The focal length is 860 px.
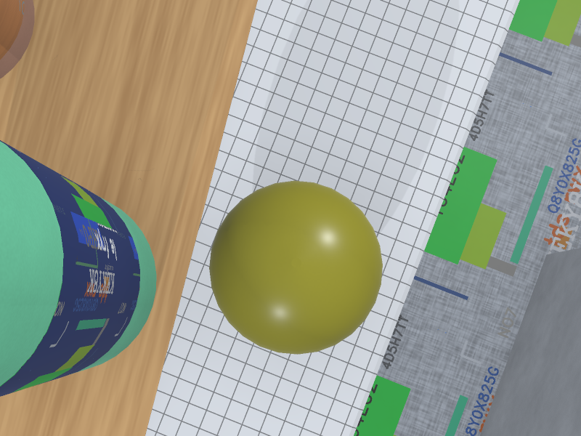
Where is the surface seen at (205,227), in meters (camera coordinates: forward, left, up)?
(0.368, 0.037, -0.004)

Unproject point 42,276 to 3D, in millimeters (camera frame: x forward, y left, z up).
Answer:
(198, 57, -14)

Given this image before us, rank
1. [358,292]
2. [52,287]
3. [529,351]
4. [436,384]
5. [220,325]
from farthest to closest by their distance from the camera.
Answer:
[436,384]
[529,351]
[220,325]
[358,292]
[52,287]

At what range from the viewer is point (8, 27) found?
13.76 inches

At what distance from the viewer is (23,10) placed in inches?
14.23

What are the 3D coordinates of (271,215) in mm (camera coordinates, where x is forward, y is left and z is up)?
(308, 7, 1)

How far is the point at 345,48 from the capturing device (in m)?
0.376

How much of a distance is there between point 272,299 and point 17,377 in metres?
0.104

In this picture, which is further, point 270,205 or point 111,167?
point 111,167

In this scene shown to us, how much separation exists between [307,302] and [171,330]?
3.36 inches

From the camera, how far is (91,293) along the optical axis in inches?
9.78

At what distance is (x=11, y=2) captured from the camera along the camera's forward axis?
1.136 ft

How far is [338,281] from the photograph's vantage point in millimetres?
303

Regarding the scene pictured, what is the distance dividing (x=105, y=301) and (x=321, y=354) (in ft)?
0.397

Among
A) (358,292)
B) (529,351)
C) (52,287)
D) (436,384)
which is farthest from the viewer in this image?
(436,384)

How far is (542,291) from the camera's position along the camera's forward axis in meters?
1.209

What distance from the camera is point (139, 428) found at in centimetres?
35.9

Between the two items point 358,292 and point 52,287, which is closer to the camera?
point 52,287

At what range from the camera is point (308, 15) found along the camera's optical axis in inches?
14.87

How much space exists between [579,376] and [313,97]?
0.678 meters

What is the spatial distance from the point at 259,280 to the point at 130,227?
6.6 centimetres

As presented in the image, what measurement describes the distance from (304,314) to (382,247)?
0.248ft
